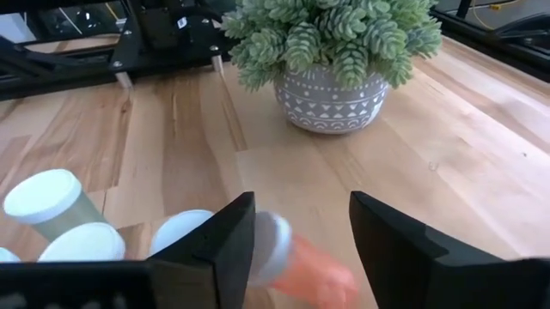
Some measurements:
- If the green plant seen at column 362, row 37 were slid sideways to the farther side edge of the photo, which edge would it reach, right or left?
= left
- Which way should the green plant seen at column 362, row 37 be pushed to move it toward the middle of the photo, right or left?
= left
